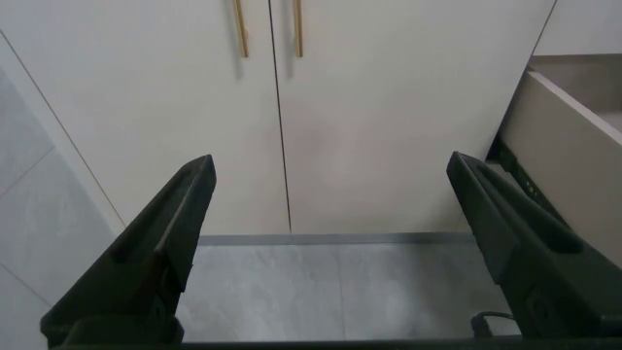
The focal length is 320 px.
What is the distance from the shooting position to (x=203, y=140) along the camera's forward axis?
53.2 cm

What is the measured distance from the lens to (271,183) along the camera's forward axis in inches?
23.79

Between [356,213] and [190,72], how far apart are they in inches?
16.20

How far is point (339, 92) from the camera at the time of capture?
1.571ft

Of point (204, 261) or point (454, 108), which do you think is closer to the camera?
point (454, 108)

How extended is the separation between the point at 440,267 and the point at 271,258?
412 mm

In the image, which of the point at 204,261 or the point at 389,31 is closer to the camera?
the point at 389,31

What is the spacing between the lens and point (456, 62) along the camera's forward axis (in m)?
0.448

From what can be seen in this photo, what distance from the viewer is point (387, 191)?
2.042 ft

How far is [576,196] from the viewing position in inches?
15.89

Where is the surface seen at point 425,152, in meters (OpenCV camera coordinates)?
(0.205, -0.047, 0.558)

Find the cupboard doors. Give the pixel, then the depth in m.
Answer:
(340, 98), 0.485 m

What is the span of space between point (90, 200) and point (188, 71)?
1.180 ft

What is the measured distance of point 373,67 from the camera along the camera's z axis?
0.452 meters

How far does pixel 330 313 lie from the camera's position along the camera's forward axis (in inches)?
27.31

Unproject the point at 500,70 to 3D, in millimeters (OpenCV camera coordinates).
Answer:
(279, -158, 457)

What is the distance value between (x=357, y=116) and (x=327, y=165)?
0.370 feet

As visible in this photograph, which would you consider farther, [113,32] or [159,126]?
[159,126]
